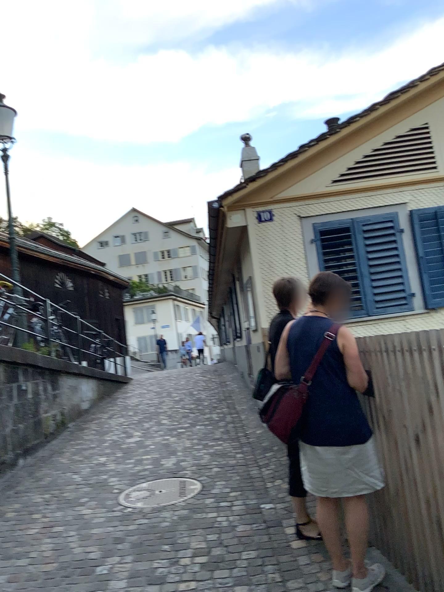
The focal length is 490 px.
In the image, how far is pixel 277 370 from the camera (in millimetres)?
2680

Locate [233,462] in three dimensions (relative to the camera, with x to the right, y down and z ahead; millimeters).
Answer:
(126, 1718, 4887)

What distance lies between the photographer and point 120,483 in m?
4.49

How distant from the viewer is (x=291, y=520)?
3.36 m

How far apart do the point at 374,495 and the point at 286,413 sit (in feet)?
2.26

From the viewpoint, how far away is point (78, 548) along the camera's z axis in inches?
128

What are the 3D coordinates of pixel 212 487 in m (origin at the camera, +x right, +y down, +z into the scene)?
(-0.07, 1.69, 4.19)

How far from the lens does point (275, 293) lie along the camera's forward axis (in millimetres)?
3129

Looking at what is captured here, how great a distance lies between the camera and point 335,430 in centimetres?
247

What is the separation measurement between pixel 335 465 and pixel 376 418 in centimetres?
31

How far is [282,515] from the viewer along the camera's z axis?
349 cm

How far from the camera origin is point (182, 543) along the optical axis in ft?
10.4

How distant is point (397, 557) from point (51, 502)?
2.90 m

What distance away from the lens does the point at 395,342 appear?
2.20 meters

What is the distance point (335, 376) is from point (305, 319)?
34 cm

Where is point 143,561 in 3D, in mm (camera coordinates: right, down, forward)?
(-470, 1650, 2980)
